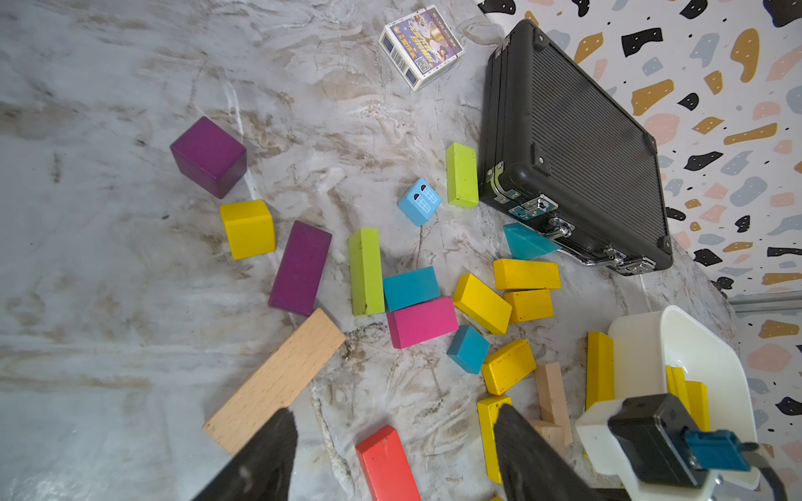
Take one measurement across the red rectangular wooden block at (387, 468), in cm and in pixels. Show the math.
Physical span ≈ 3.1 cm
Edges: (365, 476), (407, 461)
Apparent span = √((407 - 365)² + (476 - 461)²) = 45 px
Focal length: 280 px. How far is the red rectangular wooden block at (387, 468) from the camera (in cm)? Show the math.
Depth = focal length × physical span / apparent span = 280 × 3.1 / 45 = 19.3 cm
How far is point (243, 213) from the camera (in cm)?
18.7
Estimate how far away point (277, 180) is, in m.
0.216
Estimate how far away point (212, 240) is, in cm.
18.8
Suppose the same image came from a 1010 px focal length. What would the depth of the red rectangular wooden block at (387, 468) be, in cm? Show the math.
Depth = focal length × physical span / apparent span = 1010 × 3.1 / 45 = 69.6 cm
